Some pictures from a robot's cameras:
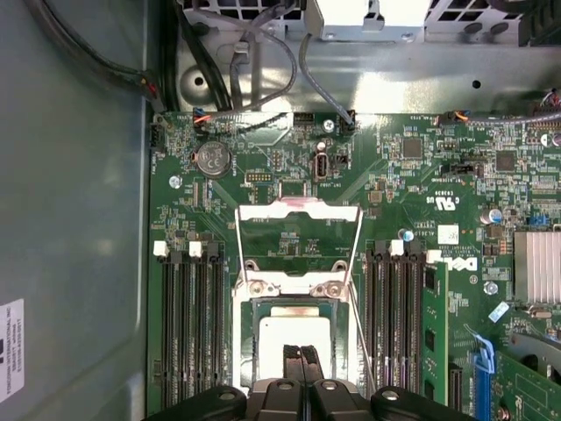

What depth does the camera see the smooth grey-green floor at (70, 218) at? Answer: 14.0 centimeters.
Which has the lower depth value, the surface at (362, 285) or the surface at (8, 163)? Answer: The surface at (8, 163).
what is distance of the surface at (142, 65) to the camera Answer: 20.6 centimeters.
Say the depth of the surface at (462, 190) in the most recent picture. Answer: 21.3 centimeters.
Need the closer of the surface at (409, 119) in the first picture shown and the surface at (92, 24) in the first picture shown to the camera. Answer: The surface at (92, 24) in the first picture shown.
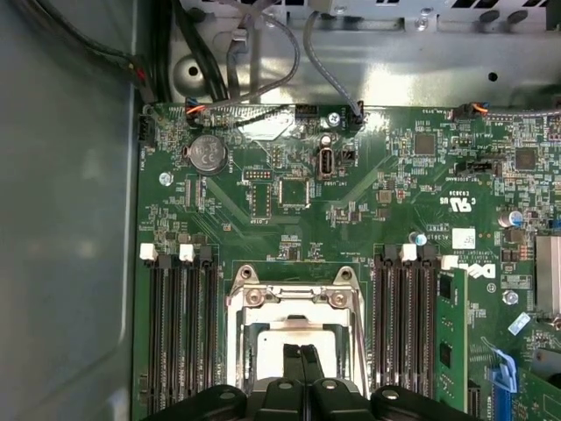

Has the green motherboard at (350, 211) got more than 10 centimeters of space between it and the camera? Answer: Yes.
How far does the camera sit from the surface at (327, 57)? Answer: 21.3 centimeters.
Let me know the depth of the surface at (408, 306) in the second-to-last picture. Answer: 20.7 centimeters.
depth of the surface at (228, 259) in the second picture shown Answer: 19.4 centimeters.
